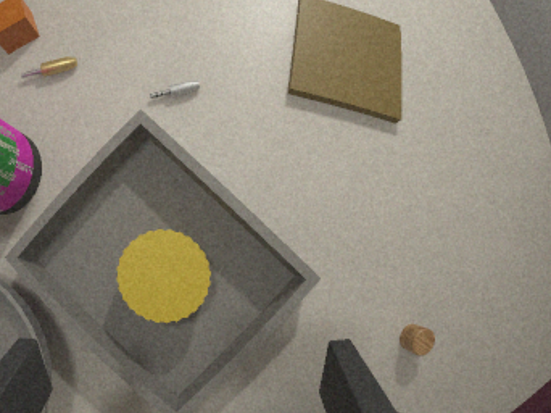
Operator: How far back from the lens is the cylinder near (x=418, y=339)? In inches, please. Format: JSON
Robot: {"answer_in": 9.1}
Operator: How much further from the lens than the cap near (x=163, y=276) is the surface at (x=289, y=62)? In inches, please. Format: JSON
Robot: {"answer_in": 2.6}
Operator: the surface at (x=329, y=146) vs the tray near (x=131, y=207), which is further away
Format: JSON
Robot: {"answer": "surface at (x=329, y=146)"}
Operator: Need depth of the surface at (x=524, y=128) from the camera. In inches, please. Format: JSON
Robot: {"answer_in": 12.0}
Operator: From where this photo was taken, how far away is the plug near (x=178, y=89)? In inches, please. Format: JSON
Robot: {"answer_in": 8.9}
